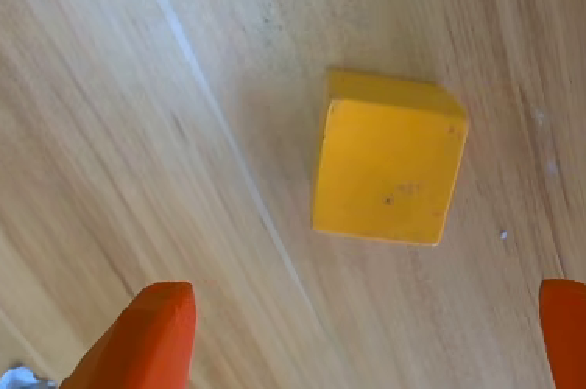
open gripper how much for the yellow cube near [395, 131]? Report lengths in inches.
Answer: about 1.5 in
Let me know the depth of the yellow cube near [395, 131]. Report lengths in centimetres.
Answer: about 16.7 cm
